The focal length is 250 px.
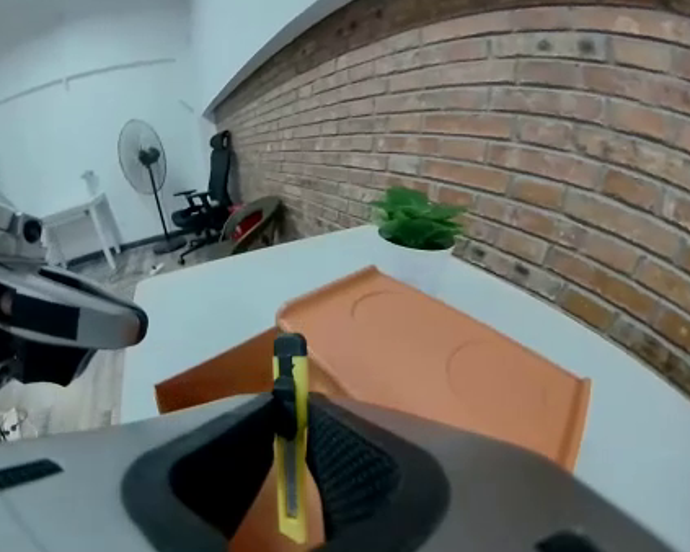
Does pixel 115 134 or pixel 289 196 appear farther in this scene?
pixel 115 134

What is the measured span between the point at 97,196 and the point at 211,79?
176.6 centimetres

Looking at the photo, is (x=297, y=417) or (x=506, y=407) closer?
(x=297, y=417)

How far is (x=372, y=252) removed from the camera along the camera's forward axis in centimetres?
53.7

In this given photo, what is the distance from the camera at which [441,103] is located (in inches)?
21.45

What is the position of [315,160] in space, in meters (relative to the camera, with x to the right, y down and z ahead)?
(-0.117, -0.513, 1.035)

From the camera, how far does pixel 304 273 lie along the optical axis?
0.445m

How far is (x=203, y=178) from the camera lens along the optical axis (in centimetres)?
248.5

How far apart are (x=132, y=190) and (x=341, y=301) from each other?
3.156 m

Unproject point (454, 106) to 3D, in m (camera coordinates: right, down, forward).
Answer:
(0.279, -0.399, 0.524)

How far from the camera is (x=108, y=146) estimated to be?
1.716 meters

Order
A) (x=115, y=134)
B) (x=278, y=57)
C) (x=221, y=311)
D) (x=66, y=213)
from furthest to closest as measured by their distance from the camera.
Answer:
(x=115, y=134)
(x=66, y=213)
(x=278, y=57)
(x=221, y=311)

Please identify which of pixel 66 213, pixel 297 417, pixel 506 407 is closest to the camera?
pixel 297 417

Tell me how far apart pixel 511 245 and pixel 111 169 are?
3382 millimetres

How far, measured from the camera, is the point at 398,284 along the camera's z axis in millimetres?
277

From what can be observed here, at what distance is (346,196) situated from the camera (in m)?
0.948

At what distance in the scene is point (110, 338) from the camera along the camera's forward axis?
88 millimetres

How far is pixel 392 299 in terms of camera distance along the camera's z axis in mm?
254

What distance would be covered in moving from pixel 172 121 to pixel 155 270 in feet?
5.617

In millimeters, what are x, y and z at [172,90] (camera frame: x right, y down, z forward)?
(-1786, -2079, 1881)

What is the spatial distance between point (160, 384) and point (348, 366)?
15.3cm

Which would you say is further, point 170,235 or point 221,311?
point 170,235

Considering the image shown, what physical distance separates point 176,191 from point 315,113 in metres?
2.349
